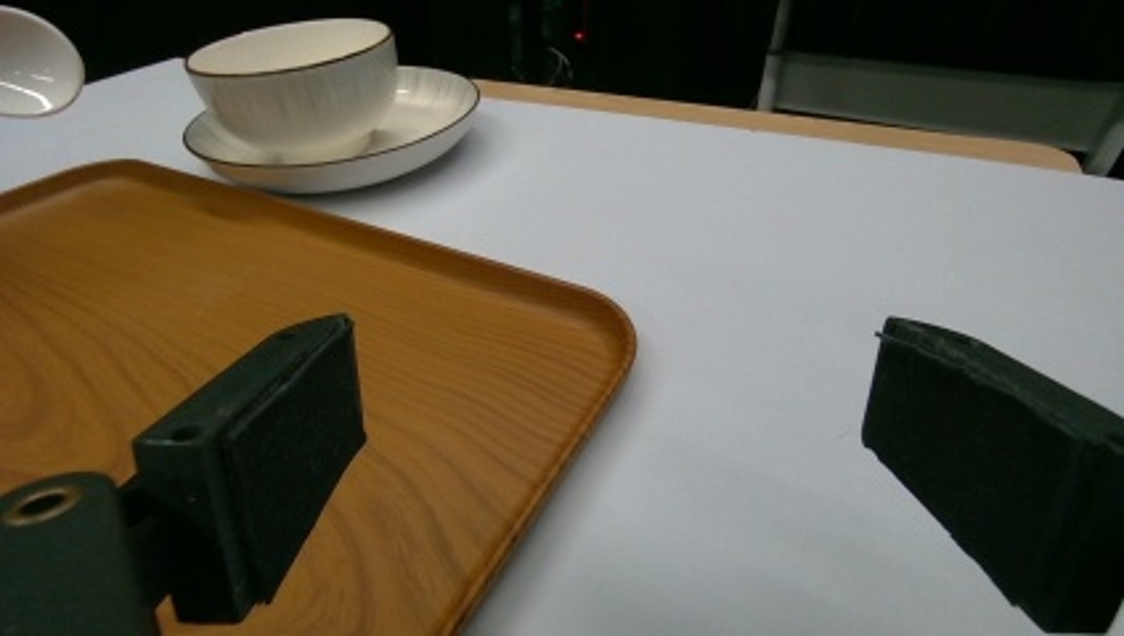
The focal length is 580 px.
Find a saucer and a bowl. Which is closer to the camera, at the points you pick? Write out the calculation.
Saucer: pixel (412, 120), depth ≈ 39.4 cm
Bowl: pixel (295, 83), depth ≈ 30.1 cm
Compare the depths: 30.1 < 39.4
Answer: bowl
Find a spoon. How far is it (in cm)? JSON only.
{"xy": [56, 67], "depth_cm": 26.5}
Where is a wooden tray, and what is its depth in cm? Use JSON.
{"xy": [163, 263], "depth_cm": 28.0}
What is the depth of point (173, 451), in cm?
6.0
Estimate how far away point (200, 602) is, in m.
0.065
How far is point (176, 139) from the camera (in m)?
0.412
